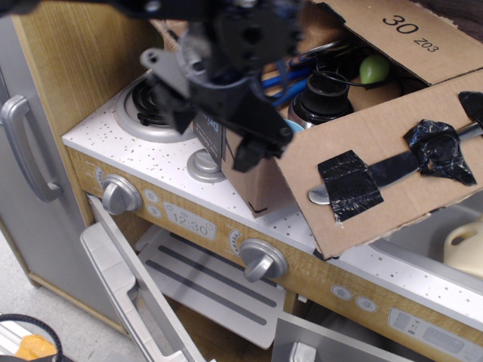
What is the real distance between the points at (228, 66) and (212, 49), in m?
0.019
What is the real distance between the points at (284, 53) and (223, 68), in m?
0.030
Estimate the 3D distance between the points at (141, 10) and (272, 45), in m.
0.071
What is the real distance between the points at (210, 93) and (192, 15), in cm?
8.5
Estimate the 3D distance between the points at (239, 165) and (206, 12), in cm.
15.7
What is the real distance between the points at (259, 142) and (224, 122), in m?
0.026
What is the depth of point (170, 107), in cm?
28.8
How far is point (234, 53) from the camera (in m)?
0.189
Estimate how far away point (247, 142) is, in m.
0.280
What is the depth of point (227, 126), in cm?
28.7
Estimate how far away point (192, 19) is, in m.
0.162
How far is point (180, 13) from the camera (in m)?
0.156
